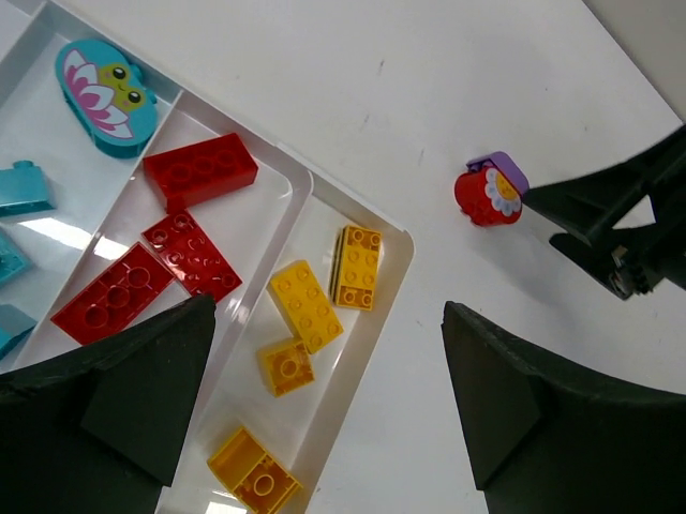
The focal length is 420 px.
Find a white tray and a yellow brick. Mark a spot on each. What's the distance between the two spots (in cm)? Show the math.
White tray: at (282, 220), depth ~ 31.6 cm
Yellow brick: at (303, 304), depth ~ 30.6 cm
Offset across the image ~ 6.5 cm
Depth offset = 31.6 - 30.6 = 1.0 cm
Straight-line distance = sqrt(offset across the image**2 + depth offset**2) = sqrt(6.5**2 + 1.0**2) = 6.6 cm
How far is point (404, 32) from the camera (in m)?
0.386
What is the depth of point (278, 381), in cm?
29.5
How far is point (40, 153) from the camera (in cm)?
24.9
